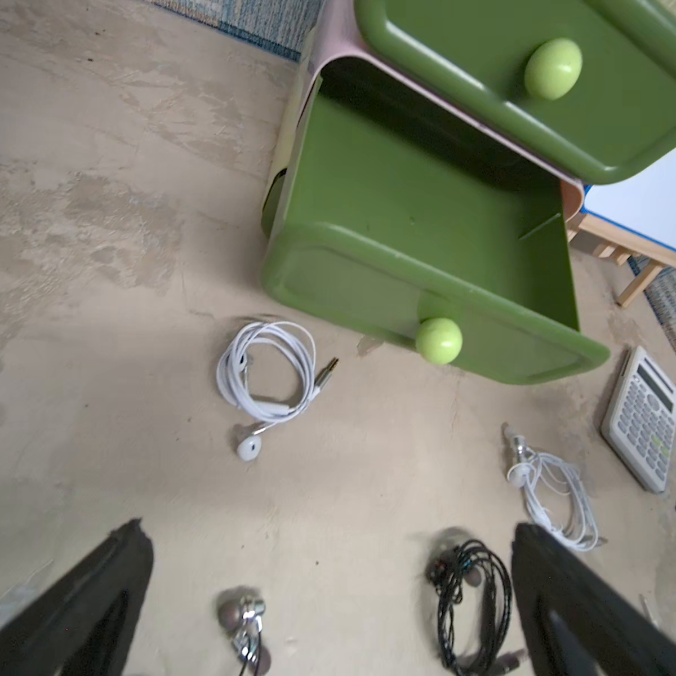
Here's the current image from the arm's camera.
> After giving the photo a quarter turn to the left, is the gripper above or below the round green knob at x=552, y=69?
below
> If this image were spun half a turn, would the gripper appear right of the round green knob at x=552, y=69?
yes
